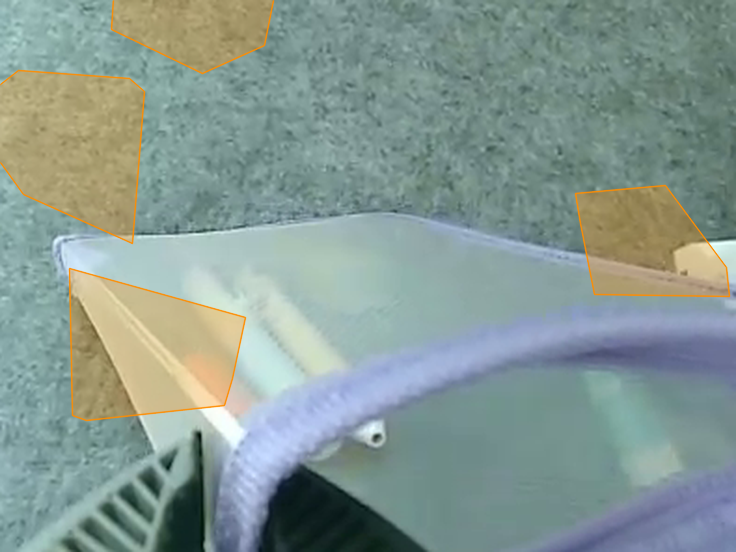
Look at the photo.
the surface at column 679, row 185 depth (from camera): 14.4 inches
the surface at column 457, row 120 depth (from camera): 13.9 inches
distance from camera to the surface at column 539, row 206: 13.7 inches
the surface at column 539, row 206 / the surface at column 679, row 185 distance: 2.4 inches
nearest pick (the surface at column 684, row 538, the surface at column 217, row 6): the surface at column 684, row 538
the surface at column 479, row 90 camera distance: 14.2 inches
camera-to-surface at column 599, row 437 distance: 11.1 inches
